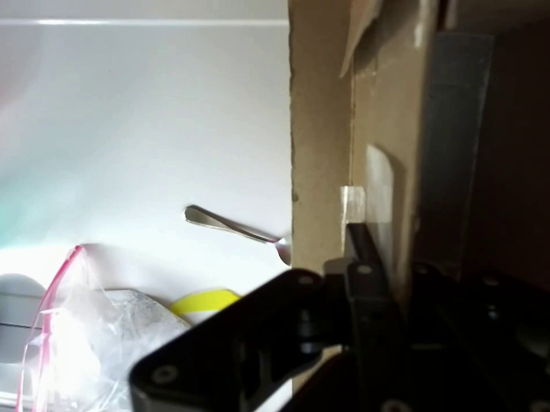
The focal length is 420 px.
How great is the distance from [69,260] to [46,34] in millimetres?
264

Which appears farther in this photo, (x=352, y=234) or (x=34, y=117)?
(x=34, y=117)

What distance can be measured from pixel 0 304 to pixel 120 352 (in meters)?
0.20

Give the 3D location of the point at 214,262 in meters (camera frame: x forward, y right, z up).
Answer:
(0.479, -0.068, -0.064)

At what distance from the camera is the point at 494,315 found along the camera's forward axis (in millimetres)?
109

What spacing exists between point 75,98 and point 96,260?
19.0 cm

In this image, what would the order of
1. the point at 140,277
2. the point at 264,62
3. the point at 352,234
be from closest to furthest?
1. the point at 352,234
2. the point at 264,62
3. the point at 140,277

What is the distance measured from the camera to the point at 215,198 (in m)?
0.47

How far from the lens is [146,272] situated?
0.49 m

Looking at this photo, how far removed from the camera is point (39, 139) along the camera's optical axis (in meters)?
0.51

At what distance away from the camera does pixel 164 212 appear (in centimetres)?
48.6

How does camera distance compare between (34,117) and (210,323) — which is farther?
(34,117)

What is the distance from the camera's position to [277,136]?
1.497 ft

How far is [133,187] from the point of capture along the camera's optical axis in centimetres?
49.1

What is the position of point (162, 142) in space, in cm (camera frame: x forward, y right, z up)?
(48.1, -12.7, 7.2)

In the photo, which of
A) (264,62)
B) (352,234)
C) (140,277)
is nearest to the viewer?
(352,234)

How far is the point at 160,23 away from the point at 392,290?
1.472 feet

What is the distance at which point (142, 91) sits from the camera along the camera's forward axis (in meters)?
0.48

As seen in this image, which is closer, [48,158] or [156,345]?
[156,345]

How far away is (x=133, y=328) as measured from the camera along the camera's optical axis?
0.47 metres

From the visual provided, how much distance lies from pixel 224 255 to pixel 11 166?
0.929 feet

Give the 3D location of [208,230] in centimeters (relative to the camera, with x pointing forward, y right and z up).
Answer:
(47.8, -7.5, -2.8)

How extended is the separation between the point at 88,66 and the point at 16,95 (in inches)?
3.86
